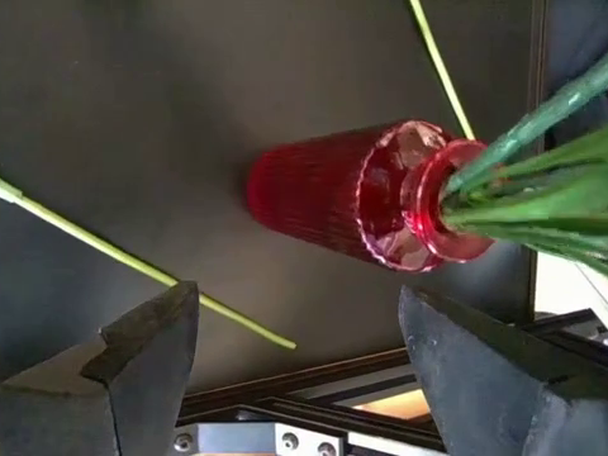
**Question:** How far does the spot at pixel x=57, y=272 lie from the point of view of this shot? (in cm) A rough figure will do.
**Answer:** That's 20 centimetres.

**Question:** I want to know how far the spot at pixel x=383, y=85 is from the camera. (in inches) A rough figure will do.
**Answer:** Roughly 10 inches from the viewpoint.

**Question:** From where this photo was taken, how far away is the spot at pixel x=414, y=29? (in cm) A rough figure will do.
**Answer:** The camera is 27 centimetres from the spot at pixel x=414, y=29.

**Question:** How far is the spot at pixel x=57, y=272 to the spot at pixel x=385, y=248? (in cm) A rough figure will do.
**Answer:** It's about 16 centimetres.

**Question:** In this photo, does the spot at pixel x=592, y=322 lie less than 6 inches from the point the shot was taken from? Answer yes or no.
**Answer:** no

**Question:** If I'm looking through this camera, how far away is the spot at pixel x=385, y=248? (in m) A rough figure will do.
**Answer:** About 0.14 metres.

